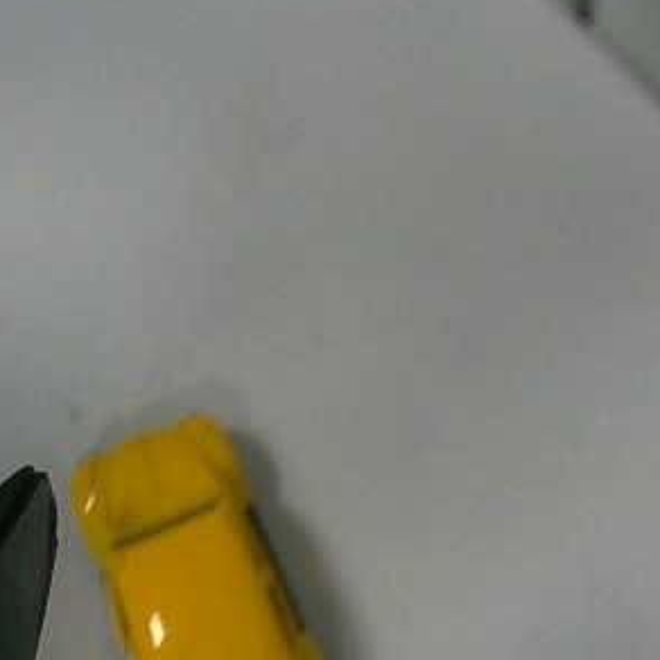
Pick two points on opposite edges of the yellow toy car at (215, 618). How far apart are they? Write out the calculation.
True size ≈ 4.2 cm
Edges: (125, 649), (290, 594)
Apparent size = √((290 - 125)² + (649 - 594)²) = 174 px
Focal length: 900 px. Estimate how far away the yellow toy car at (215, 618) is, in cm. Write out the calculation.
Distance from the camera = focal length · true size / apparent size = 900 · 4.2 / 174 = 21.7 cm
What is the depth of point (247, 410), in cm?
29.6
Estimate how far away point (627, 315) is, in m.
0.318
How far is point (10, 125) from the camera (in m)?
0.373
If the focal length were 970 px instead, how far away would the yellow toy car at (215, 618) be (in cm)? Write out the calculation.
Distance from the camera = focal length · true size / apparent size = 970 · 4.2 / 174 = 23.4 cm
